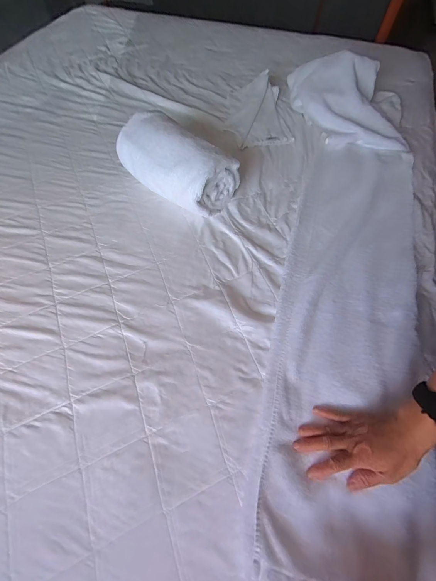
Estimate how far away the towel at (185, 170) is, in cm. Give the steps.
Endpoints: (121, 128), (232, 198)
Actual size ≈ 31.1 cm
Size in pixels = sqrt((232 - 121)^2 + (198 - 128)^2) = 131 px
Focal length ≈ 270 px
Depth = focal length * actual size / size in pixels = 270 * 31.1 / 131 = 64.1 cm
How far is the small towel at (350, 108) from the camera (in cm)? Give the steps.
Endpoints: (288, 76), (408, 150)
Actual size ≈ 40.6 cm
Size in pixels = sqrt((408 - 288)^2 + (150 - 76)^2) = 141 px
Depth = focal length * actual size / size in pixels = 270 * 40.6 / 141 = 77.7 cm
